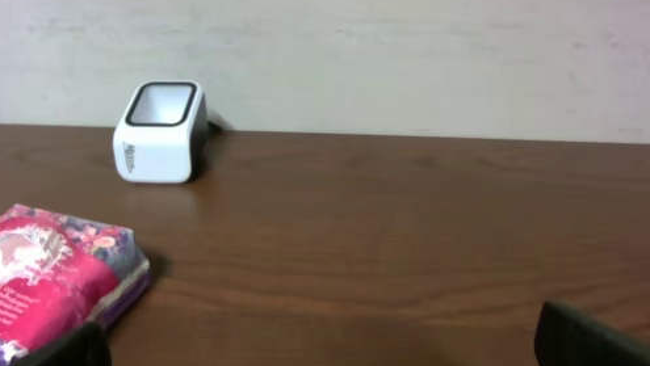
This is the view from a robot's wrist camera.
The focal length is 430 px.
pixel (504, 152) depth (millimeters): 568
deeper of pixel (116, 33) and pixel (142, 361): pixel (116, 33)
distant one of pixel (164, 97), pixel (307, 353): pixel (164, 97)
spatial distance pixel (53, 333) to pixel (67, 238) (millimeters): 80
deeper object, pixel (53, 333) vs pixel (67, 238): pixel (67, 238)
3D distance between pixel (504, 152) and pixel (164, 97) (millimeters): 438
